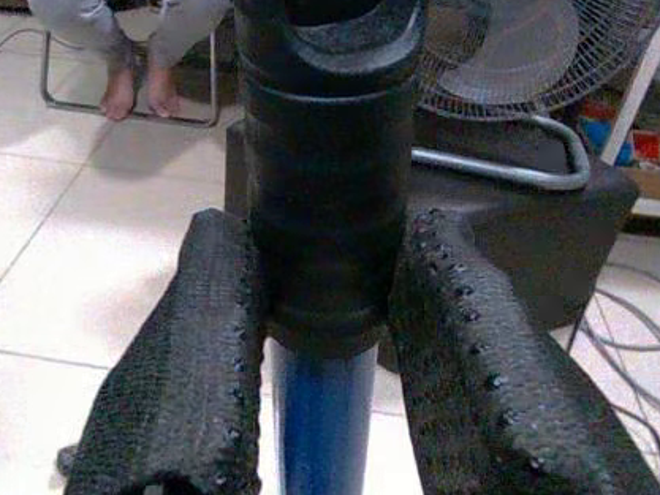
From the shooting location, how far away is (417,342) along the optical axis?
0.086 metres

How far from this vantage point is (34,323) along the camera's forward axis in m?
1.016

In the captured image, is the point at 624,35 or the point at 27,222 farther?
the point at 27,222

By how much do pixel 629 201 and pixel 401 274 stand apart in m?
1.018

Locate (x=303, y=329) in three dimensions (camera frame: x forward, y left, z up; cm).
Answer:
(9.6, 0.4, -1.2)

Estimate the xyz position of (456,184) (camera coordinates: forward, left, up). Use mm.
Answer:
(913, -178, 91)

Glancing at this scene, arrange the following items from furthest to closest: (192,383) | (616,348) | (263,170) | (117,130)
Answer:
(117,130), (616,348), (263,170), (192,383)

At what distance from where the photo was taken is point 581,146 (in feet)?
3.343

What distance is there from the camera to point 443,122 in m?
1.033

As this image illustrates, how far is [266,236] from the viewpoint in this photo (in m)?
0.089

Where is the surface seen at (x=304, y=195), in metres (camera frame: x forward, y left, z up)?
(0.081, 0.003, 0.007)

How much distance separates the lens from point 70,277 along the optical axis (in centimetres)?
109.8

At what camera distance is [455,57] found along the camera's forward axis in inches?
35.46

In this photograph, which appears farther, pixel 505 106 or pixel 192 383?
pixel 505 106

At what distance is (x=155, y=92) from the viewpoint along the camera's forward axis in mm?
1535

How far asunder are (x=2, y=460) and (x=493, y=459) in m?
0.942

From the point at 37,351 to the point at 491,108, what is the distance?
2.570 ft

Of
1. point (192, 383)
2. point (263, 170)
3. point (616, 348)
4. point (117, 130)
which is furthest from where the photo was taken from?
point (117, 130)

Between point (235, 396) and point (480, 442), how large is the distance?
0.077ft

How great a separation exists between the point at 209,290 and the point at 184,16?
4.417 feet

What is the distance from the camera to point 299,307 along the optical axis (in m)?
0.093

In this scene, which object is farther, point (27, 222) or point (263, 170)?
point (27, 222)

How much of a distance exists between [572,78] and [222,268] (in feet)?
2.985
